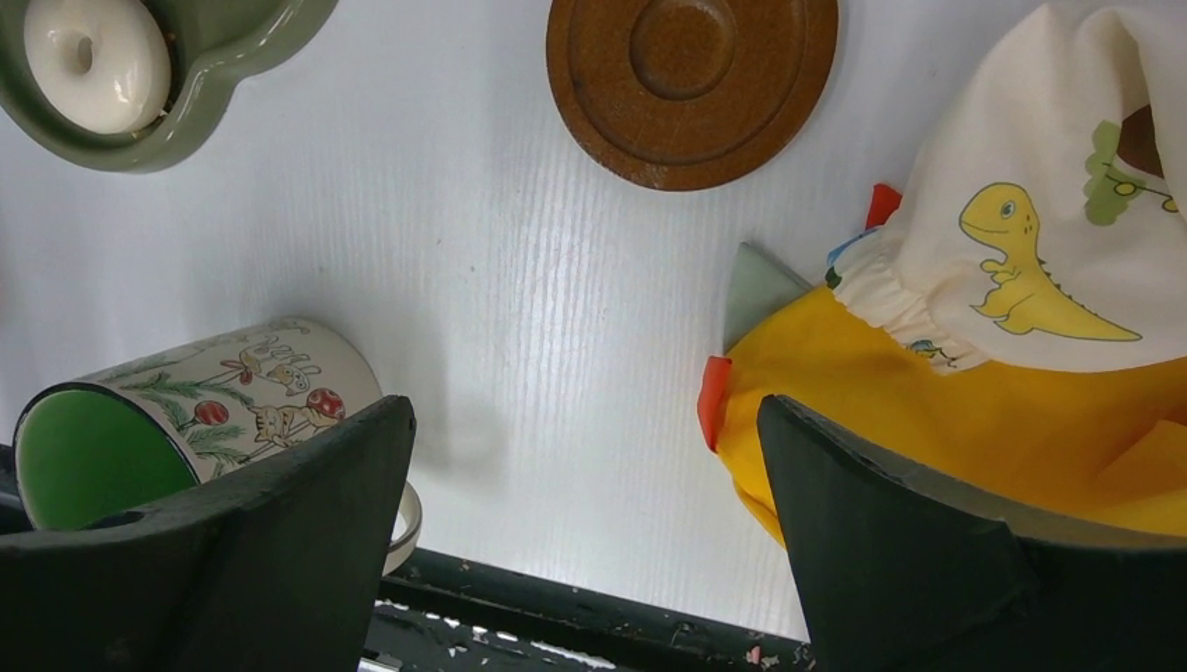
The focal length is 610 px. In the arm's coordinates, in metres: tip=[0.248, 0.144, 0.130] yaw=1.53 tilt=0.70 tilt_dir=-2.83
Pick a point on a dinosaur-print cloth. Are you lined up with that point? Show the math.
Dinosaur-print cloth: at (1019, 269)
Where the gripper would land, going straight down: (665, 313)
Gap right in the image: about 0.108 m
Gap up in the image: about 0.031 m
Image right, in the arm's axes = (cos(yaw), sin(yaw)) = (cos(1.53), sin(1.53)) = (0.041, 0.999)
Image up, in the arm's axes = (-sin(yaw), cos(yaw)) = (-0.999, 0.041)
Move = gap right * image right + gap up * image up = 0.108 * (0.041, 0.999) + 0.031 * (-0.999, 0.041) = (-0.027, 0.109) m
Goal = tip + move = (0.248, 0.144) + (-0.027, 0.109) = (0.221, 0.253) m
Distance to move = sqrt((-0.027)^2 + 0.109^2) = 0.112 m
Lined up (within 0.02 m)? 0.112 >= 0.02, so no
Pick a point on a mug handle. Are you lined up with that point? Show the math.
Mug handle: at (413, 514)
Where the gripper would land, going straight down: (665, 313)
Gap right in the image: about -0.111 m
Gap up in the image: about -0.097 m
Image right, in the arm's axes = (cos(yaw), sin(yaw)) = (cos(1.53), sin(1.53)) = (0.041, 0.999)
Image up, in the arm's axes = (-sin(yaw), cos(yaw)) = (-0.999, 0.041)
Move = gap right * image right + gap up * image up = -0.111 * (0.041, 0.999) + (-0.097) * (-0.999, 0.041) = (0.092, -0.115) m
Goal = tip + move = (0.248, 0.144) + (0.092, -0.115) = (0.340, 0.029) m
Distance to move = sqrt(0.092^2 + (-0.115)^2) = 0.147 m
Lined up (within 0.02 m)? 0.147 >= 0.02, so no
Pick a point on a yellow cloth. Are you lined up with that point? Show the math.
Yellow cloth: at (1065, 440)
Where the gripper would land, going straight down: (665, 313)
Gap right in the image: about 0.152 m
Gap up in the image: about -0.036 m
Image right, in the arm's axes = (cos(yaw), sin(yaw)) = (cos(1.53), sin(1.53)) = (0.041, 0.999)
Image up, in the arm's axes = (-sin(yaw), cos(yaw)) = (-0.999, 0.041)
Move = gap right * image right + gap up * image up = 0.152 * (0.041, 0.999) + (-0.036) * (-0.999, 0.041) = (0.042, 0.150) m
Goal = tip + move = (0.248, 0.144) + (0.042, 0.150) = (0.290, 0.294) m
Distance to move = sqrt(0.042^2 + 0.150^2) = 0.156 m
Lined up (within 0.02 m)? 0.156 >= 0.02, so no
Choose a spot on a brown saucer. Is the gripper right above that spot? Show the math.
Brown saucer: at (686, 77)
Where the gripper would land, going straight down: (665, 313)
Gap right in the image: about 0.007 m
Gap up in the image: about 0.095 m
Image right, in the arm's axes = (cos(yaw), sin(yaw)) = (cos(1.53), sin(1.53)) = (0.041, 0.999)
Image up, in the arm's axes = (-sin(yaw), cos(yaw)) = (-0.999, 0.041)
Move = gap right * image right + gap up * image up = 0.007 * (0.041, 0.999) + 0.095 * (-0.999, 0.041) = (-0.095, 0.011) m
Goal = tip + move = (0.248, 0.144) + (-0.095, 0.011) = (0.153, 0.155) m
Distance to move = sqrt((-0.095)^2 + 0.011^2) = 0.096 m
Lined up (within 0.02 m)? 0.096 >= 0.02, so no
